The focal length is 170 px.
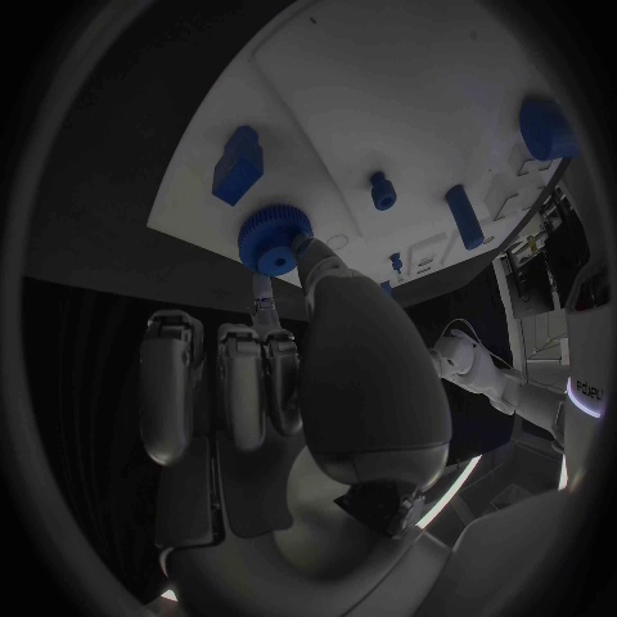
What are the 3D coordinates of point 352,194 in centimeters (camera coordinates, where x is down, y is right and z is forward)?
(-5.5, 2.9, 9.3)

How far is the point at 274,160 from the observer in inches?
3.13

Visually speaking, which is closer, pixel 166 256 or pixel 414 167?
pixel 414 167

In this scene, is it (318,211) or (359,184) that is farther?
(318,211)

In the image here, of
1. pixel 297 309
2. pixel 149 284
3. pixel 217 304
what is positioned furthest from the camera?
pixel 297 309

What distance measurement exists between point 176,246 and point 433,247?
290 mm

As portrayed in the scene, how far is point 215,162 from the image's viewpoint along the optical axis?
0.071 m

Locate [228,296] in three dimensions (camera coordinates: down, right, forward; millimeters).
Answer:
(-15, -113, 243)

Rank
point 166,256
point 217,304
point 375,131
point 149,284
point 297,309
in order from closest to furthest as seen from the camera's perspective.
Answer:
point 375,131 < point 166,256 < point 149,284 < point 217,304 < point 297,309

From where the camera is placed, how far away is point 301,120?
5.1cm

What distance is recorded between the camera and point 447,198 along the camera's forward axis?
9.2 cm

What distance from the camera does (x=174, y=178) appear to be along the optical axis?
69 mm

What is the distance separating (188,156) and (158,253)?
10.0 cm

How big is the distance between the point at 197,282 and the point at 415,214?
0.775 feet

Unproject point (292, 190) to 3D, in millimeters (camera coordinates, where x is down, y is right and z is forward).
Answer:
(-61, -8, 101)

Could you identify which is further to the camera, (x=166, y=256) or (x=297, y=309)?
(x=297, y=309)

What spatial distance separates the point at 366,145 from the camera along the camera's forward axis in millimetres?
64

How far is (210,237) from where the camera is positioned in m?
0.120

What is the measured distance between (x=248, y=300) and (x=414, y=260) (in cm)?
25.8

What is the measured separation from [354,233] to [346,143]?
0.097 metres

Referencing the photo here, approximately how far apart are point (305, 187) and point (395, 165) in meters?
0.056

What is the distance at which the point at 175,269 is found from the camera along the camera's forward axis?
0.152m

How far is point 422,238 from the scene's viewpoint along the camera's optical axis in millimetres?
176
